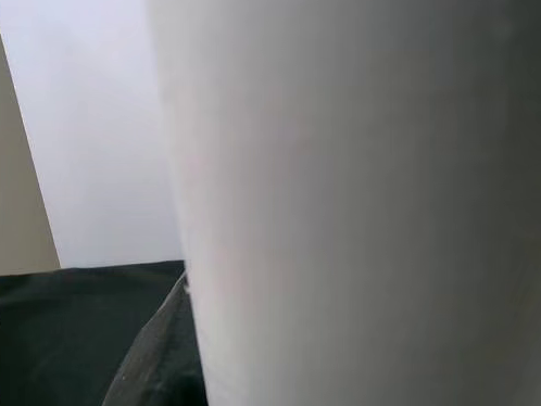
Check: point <231, 163> nearer than 0.03 meters to camera? Reply YES or NO. -> NO
I'm checking: point <192, 385> further than 0.09 meters from the camera? Reply YES or NO. -> NO
whats closer to the camera point <234, 373> or point <323, 21> -> point <323, 21>
i need the depth for point <376, 153>
Report lengths in metres. -> 0.045
Q: distance between point <277, 141> and point <231, 163>? Report lengths in metres. -> 0.008
What's the as-the-crow-flies distance from point <192, 385> to point <323, 21>? Report lengths in metres. -> 0.051
